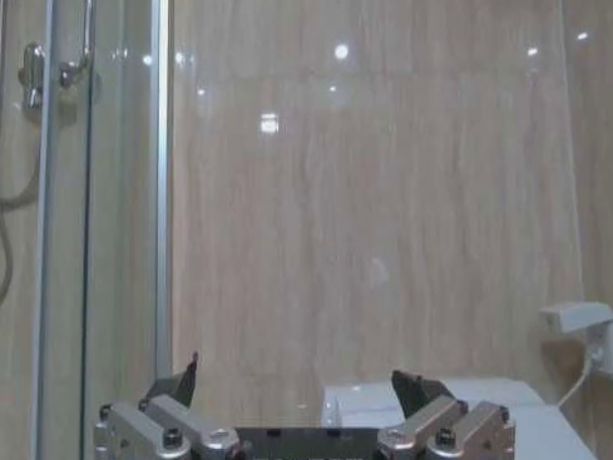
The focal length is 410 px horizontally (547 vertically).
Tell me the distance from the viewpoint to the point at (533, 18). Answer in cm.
roughly 117.2 centimeters
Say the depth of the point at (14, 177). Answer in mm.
roughly 1003 millimeters
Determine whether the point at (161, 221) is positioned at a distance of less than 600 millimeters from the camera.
no
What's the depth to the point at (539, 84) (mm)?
roughly 1133 millimeters
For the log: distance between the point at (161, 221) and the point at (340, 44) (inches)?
roughly 24.0 inches
